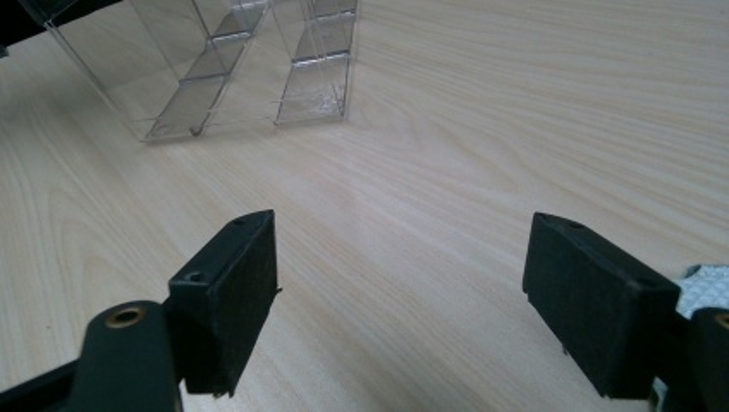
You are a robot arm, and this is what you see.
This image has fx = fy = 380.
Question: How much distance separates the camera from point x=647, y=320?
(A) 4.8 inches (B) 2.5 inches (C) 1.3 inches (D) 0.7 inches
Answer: (B) 2.5 inches

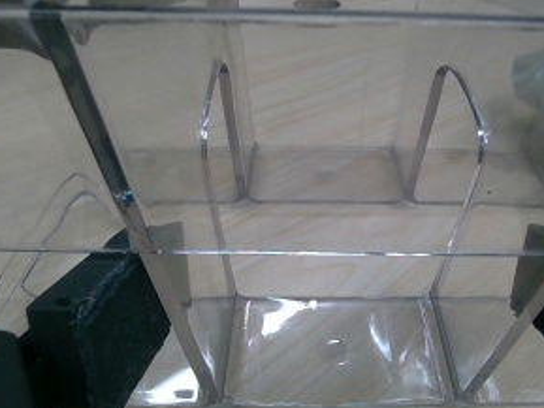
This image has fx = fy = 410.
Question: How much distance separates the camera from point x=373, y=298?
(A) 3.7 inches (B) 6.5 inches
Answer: (B) 6.5 inches

